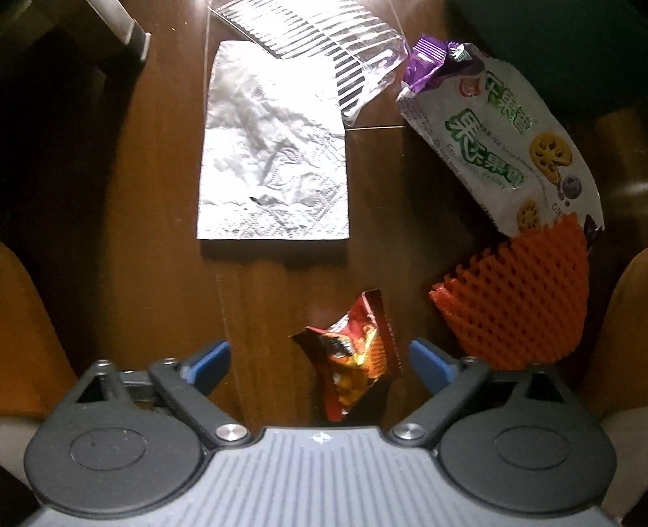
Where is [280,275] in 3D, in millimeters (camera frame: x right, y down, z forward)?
(-24, 3, 183)

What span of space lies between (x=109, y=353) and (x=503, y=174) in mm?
308

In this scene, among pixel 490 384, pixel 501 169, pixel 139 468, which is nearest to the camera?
pixel 139 468

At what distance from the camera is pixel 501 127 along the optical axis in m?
0.156

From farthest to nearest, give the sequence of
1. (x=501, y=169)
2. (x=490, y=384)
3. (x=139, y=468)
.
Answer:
1. (x=501, y=169)
2. (x=490, y=384)
3. (x=139, y=468)

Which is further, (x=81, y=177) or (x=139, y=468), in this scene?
(x=81, y=177)

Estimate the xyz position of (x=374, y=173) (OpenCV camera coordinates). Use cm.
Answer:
(3.3, -6.0, 17.9)

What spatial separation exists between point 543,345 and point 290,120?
8.59 inches

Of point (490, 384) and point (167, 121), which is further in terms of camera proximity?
point (167, 121)

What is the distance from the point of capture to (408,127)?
0.177 metres

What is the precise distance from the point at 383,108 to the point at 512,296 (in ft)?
0.472

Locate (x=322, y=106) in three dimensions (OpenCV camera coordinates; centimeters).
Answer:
(0.2, -10.4, 17.4)

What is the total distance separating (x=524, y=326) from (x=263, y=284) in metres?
0.167

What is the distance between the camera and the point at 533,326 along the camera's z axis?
154 millimetres

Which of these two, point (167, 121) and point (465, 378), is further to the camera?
point (167, 121)

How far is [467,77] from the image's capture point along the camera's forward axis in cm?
14.3

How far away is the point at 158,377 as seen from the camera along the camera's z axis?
80 millimetres

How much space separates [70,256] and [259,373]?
177mm

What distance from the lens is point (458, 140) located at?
16.2cm

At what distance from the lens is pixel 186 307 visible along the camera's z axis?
0.605 ft

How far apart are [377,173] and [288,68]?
9.5cm

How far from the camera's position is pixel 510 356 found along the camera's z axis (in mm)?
163

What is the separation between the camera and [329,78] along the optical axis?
0.173 metres
